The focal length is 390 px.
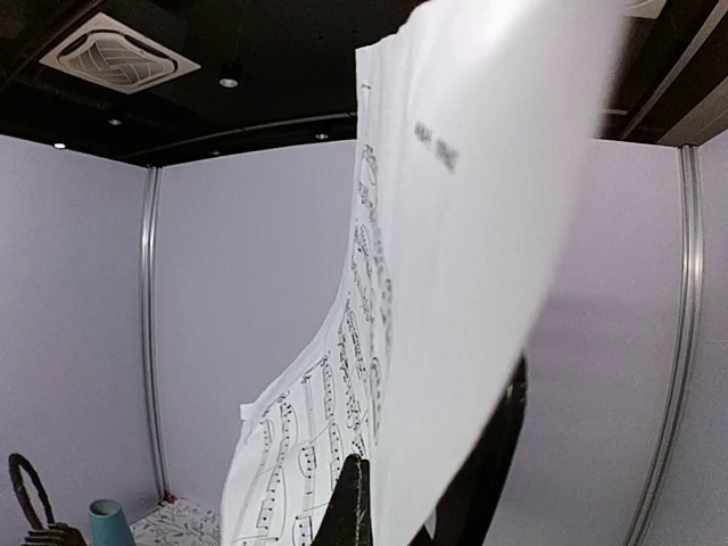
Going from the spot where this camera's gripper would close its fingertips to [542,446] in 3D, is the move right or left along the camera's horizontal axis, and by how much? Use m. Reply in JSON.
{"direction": "right", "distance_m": 0.311}

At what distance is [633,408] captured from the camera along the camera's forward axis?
21.14 inches

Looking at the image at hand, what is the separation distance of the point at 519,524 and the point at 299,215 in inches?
29.74

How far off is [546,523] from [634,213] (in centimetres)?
59.4

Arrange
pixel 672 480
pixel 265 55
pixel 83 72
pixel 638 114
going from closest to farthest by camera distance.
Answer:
pixel 672 480
pixel 83 72
pixel 638 114
pixel 265 55

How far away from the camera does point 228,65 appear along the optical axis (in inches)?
101.31

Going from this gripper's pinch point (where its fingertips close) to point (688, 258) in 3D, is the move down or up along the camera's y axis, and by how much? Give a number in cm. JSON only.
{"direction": "up", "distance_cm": 7.2}

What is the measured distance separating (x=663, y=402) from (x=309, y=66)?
11.504 ft

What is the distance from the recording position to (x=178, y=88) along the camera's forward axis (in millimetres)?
3053

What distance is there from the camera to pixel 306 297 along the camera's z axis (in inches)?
29.69

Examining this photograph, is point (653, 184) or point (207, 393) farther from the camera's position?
point (207, 393)

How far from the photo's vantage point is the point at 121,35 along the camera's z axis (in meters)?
1.778

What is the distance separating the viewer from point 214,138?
3.801 meters

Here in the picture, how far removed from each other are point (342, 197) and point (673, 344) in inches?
26.20

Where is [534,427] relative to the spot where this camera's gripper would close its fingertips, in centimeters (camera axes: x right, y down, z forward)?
(29.3, 22.2, 50.7)

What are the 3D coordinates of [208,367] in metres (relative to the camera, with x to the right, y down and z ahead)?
(-0.375, 0.231, 0.852)

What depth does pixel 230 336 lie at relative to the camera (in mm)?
825

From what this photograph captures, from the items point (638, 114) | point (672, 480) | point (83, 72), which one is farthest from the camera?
point (638, 114)

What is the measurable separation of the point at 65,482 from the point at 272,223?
818 mm

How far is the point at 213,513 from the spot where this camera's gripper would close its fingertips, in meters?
1.070

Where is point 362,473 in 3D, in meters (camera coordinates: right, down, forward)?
(-0.001, 0.046, 0.080)

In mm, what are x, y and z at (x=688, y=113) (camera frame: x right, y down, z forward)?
(2515, -1228, 2120)

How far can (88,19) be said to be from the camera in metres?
1.537

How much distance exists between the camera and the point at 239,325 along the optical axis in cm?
81.6

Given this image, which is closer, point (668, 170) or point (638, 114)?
point (668, 170)

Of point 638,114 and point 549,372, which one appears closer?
point 549,372

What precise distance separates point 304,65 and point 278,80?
0.342m
